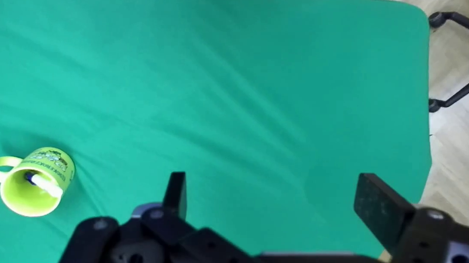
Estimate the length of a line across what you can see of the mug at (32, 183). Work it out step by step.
Real size ≈ 9.7 cm
Edges: (26, 157), (40, 215)
Apparent size = √((40 − 26)² + (215 − 157)²) = 60 px
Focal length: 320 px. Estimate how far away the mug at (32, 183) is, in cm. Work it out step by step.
Depth = focal length × real size / apparent size = 320 × 9.7 / 60 = 51.7 cm
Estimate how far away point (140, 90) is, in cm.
56.1
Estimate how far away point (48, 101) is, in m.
0.544
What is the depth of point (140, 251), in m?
0.113
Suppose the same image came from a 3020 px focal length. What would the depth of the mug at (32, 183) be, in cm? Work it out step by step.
Depth = focal length × real size / apparent size = 3020 × 9.7 / 60 = 488.2 cm
